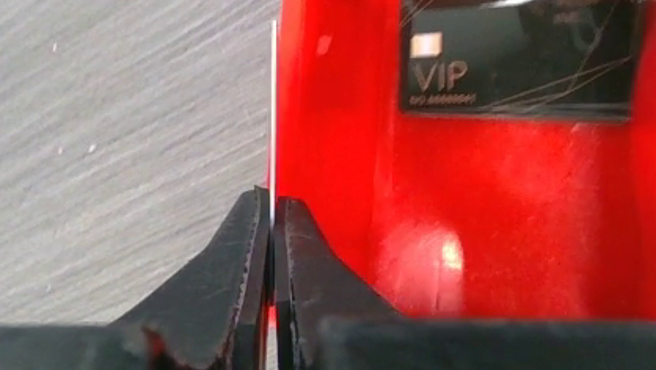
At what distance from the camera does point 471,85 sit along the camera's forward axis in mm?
262

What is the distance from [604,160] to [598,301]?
0.050 meters

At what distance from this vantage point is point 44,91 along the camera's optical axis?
1.176ft

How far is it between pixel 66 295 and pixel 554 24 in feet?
0.861

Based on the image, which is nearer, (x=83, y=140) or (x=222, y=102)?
(x=222, y=102)

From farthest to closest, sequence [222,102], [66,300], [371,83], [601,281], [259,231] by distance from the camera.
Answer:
[66,300] → [222,102] → [371,83] → [601,281] → [259,231]

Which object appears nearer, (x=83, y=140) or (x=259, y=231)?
(x=259, y=231)

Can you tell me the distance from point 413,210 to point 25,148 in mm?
219

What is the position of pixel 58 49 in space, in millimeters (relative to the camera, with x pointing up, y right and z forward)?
(74, -147, 356)

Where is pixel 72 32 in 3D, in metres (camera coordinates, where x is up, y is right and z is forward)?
(0.083, -0.138, 0.353)

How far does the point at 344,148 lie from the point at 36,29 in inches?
8.47

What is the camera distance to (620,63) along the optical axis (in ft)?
0.798

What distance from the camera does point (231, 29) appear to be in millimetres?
316

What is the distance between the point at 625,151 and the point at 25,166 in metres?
0.293

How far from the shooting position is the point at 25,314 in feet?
1.155

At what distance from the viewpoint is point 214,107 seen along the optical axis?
317 mm

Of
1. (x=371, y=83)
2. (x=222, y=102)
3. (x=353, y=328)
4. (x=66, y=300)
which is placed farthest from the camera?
(x=66, y=300)

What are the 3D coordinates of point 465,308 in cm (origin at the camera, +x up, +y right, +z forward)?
(-4.6, 5.2, 26.5)

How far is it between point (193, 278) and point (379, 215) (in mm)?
186

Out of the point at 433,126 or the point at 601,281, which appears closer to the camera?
the point at 601,281

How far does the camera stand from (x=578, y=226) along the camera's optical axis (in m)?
0.251

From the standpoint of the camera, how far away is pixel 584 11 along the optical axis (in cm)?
24.7

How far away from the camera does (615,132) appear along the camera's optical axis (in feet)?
0.813
